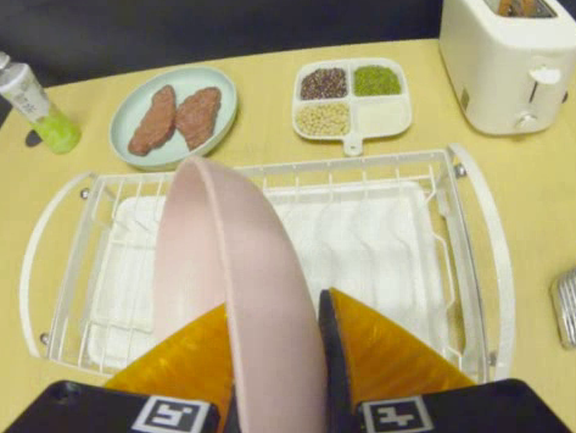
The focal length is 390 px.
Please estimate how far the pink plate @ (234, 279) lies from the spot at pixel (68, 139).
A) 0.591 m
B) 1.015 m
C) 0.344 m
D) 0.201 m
A
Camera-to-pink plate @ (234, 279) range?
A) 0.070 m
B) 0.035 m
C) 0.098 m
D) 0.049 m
C
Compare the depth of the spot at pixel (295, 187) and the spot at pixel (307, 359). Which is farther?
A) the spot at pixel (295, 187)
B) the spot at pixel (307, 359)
A
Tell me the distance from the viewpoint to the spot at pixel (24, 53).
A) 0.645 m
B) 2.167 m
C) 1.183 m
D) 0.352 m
A
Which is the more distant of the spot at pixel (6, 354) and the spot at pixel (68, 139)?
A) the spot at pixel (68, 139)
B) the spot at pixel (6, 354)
A
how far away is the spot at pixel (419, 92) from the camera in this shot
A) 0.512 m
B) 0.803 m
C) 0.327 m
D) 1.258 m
A
